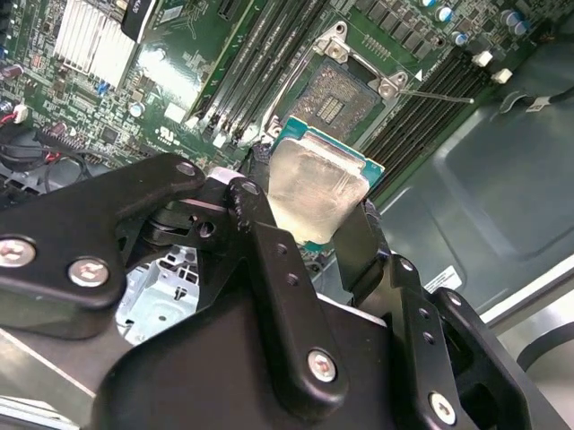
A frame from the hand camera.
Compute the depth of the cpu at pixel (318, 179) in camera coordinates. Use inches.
Approximately 5.6 in.

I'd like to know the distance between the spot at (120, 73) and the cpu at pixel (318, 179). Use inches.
About 7.2 in apart.

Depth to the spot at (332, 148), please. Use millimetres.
I'd say 138 mm.

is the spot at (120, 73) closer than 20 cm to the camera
no

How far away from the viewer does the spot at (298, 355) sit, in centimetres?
Roughly 6.1 cm.

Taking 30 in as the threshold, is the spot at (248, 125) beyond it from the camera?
no

